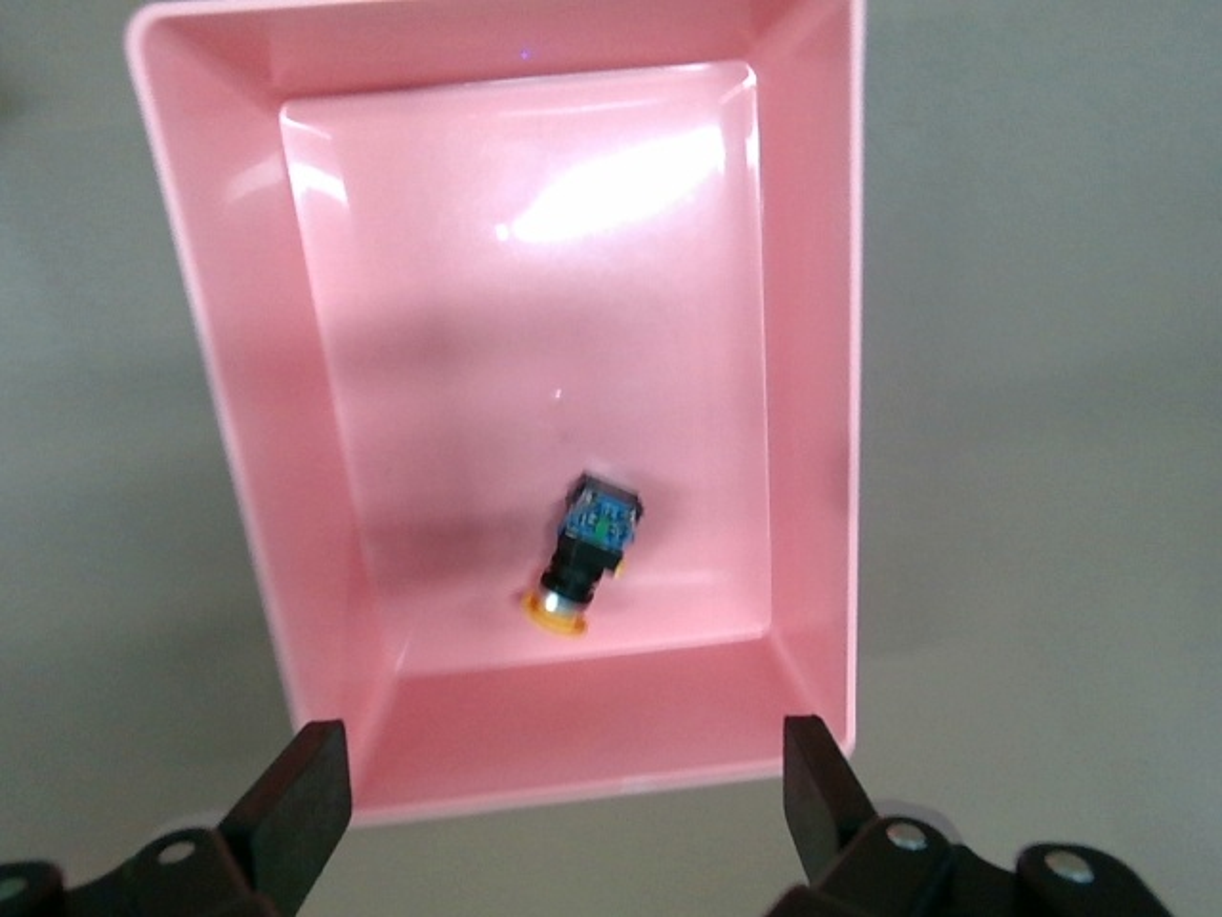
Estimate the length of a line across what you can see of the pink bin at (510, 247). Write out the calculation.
Real size ≈ 24.0 cm
Edges: (218, 410), (858, 410)
Size in the image = 858 - 218 = 640 px
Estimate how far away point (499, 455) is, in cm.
37.9
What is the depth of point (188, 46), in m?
0.251
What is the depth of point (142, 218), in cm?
33.7
